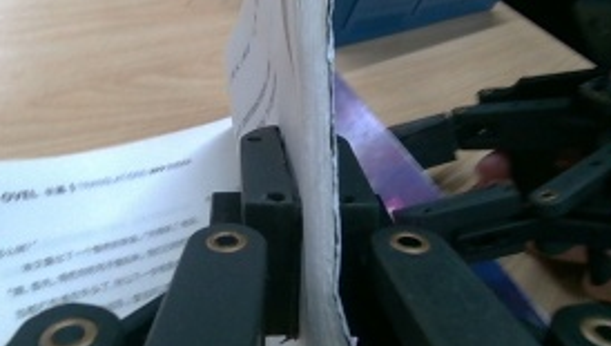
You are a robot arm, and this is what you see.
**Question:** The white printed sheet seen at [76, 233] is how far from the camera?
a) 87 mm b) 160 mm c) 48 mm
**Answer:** b) 160 mm

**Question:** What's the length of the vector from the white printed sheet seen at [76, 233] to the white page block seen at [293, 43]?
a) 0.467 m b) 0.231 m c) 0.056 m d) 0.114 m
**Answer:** d) 0.114 m

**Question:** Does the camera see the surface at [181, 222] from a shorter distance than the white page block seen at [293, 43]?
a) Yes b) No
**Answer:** b) No

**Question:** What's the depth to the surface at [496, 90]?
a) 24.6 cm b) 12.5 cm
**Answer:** a) 24.6 cm

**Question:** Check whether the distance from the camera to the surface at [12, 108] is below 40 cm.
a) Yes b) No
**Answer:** a) Yes

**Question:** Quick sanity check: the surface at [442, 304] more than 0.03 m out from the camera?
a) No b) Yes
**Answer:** b) Yes

